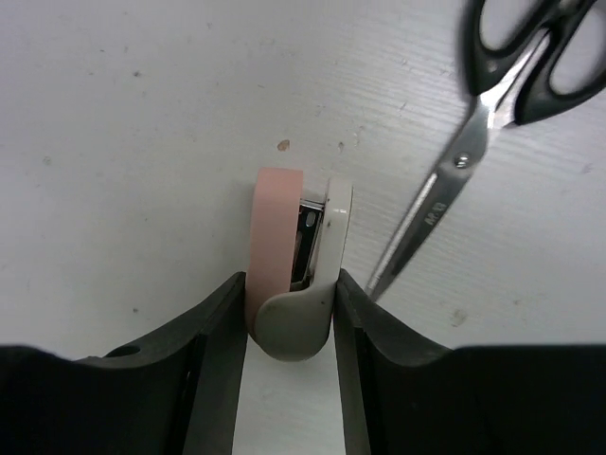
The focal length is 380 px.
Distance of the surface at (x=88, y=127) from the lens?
0.162m.

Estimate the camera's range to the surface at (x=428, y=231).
0.160m.

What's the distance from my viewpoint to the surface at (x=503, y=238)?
0.162m.

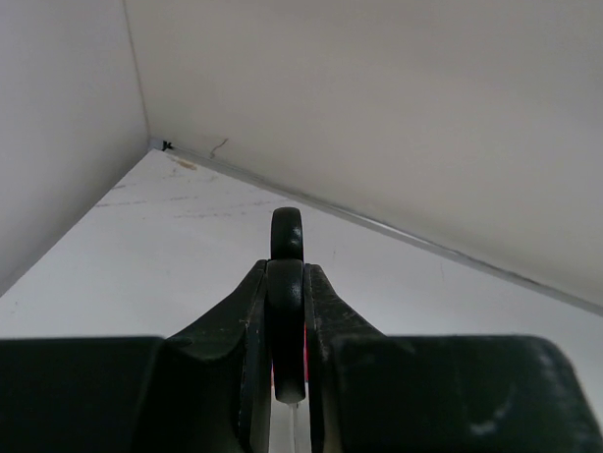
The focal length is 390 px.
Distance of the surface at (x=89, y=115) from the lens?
0.462m.

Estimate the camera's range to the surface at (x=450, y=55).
0.383m.

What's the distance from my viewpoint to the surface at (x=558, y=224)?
0.477m.

